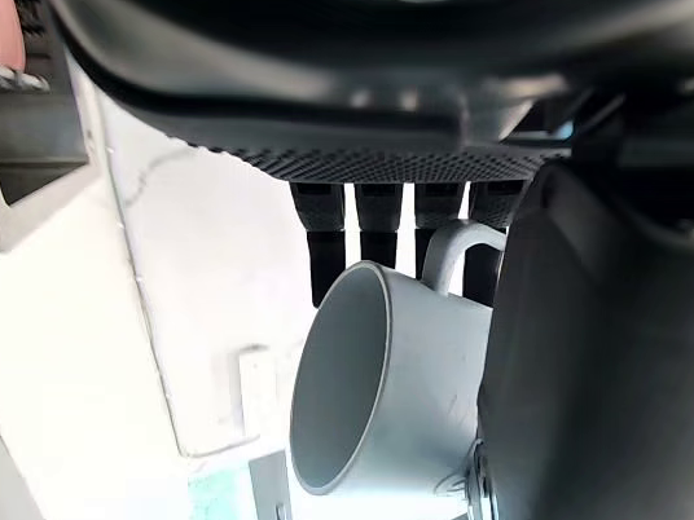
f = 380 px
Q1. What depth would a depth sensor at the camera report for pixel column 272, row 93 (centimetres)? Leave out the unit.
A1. 5

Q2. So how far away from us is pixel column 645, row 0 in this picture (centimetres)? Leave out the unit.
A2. 4

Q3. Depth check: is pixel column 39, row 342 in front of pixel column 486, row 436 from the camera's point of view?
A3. nope

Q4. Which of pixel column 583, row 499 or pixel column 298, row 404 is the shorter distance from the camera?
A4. pixel column 583, row 499

